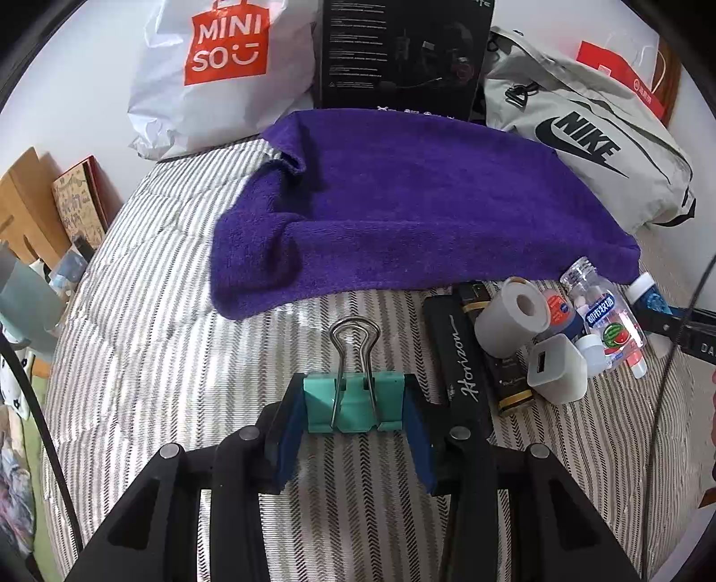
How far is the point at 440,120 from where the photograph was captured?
0.807 ft

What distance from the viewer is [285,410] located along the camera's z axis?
0.283ft

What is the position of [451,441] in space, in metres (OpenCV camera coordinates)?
(0.028, 0.037, 0.068)

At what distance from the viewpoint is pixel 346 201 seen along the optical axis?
7.43 inches

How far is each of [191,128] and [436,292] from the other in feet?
0.995

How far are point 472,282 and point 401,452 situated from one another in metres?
0.104

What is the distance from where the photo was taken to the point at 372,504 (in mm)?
96

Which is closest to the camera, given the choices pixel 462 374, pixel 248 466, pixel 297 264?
pixel 248 466

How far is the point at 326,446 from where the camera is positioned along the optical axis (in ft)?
0.363

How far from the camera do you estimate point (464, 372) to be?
0.394 feet

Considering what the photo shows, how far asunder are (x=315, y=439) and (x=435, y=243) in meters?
0.114

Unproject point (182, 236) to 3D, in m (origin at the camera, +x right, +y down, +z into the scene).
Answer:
(-0.134, -0.058, 0.178)

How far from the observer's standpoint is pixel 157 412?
0.110 meters

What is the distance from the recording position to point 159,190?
0.215 m

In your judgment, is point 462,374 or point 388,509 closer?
point 388,509

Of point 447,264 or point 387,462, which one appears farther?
point 447,264

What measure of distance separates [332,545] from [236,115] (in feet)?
1.172

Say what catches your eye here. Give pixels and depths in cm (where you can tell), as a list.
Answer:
- purple towel [403, 211]: 18.7 cm
- black headset box [403, 49]
- white charger [557, 370]: 10.4 cm
- bottle [27, 305]
- black Horizon case [461, 358]: 12.4 cm
- Miniso bag [224, 76]
